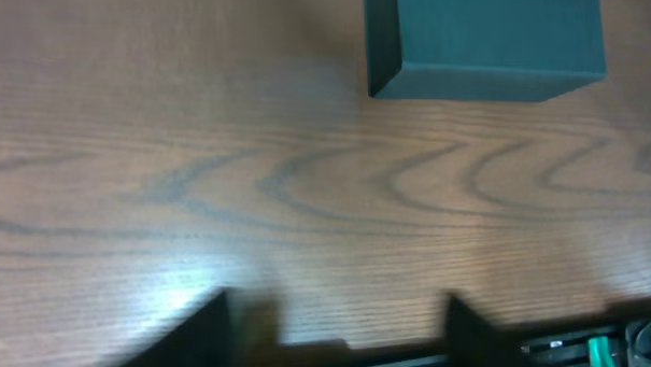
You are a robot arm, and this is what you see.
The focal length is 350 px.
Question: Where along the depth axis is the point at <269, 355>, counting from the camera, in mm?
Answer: 323mm

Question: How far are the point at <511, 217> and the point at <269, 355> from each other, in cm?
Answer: 28.8cm

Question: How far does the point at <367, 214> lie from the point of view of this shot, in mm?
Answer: 347mm

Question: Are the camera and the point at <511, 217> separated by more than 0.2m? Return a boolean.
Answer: True

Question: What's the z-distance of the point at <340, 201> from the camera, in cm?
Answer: 34.3cm

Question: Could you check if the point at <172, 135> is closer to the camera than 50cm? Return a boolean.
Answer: True

